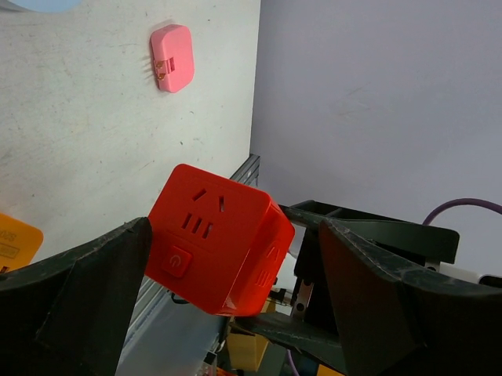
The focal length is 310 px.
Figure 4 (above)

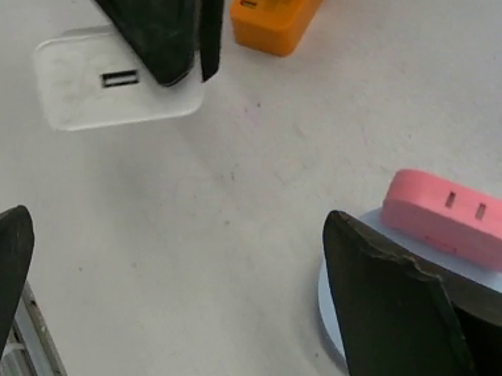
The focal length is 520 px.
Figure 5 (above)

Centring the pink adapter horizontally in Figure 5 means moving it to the left.
